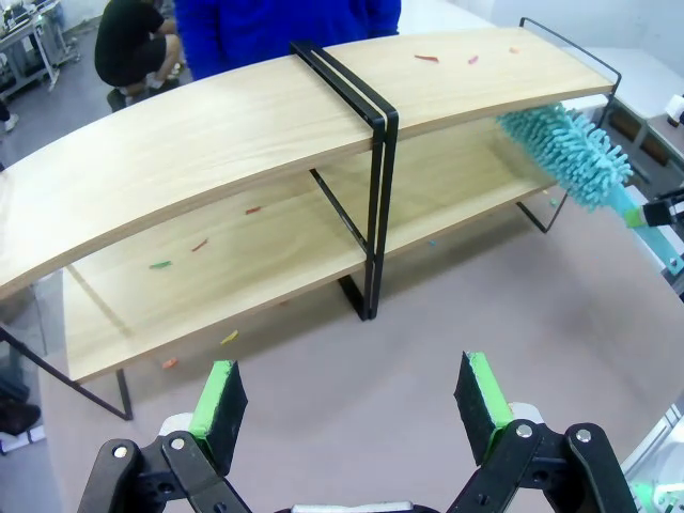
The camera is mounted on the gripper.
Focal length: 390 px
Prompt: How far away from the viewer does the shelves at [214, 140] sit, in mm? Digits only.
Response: 322

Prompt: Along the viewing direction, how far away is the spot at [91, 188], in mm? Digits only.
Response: 293

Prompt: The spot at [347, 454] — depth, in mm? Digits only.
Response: 480

